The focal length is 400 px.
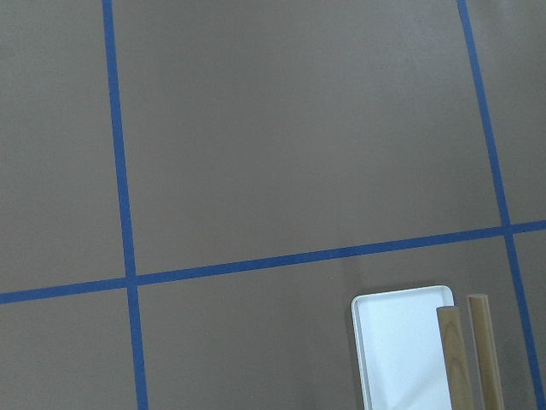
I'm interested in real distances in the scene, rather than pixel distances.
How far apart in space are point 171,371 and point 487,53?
1.608 ft

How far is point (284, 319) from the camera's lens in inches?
15.83

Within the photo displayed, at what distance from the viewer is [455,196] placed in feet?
1.419

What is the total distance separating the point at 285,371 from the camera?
1.298 feet

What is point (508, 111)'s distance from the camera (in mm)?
450

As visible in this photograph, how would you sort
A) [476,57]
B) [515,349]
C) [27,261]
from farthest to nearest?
[476,57] → [515,349] → [27,261]

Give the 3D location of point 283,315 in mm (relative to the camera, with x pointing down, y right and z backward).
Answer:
(110, 10, -402)

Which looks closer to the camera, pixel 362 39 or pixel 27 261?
pixel 27 261

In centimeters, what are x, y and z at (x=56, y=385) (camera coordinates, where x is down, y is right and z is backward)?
(17.1, -20.7, -37.8)

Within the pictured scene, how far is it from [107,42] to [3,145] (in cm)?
15.1

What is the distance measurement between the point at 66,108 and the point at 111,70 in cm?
6.2

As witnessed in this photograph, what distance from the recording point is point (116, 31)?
0.427 m

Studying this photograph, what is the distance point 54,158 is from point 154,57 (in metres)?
0.148

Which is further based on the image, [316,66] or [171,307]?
[316,66]

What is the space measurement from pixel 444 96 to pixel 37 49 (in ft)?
1.459

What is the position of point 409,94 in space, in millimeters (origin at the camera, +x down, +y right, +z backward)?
(-126, 151, -443)

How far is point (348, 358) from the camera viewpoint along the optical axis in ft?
1.317

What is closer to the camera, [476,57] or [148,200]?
[148,200]

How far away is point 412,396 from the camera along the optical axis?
40.0 centimetres

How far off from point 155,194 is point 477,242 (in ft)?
1.132

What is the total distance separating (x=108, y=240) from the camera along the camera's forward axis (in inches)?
15.70

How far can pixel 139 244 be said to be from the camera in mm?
400

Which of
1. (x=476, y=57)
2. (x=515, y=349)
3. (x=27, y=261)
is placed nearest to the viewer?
(x=27, y=261)
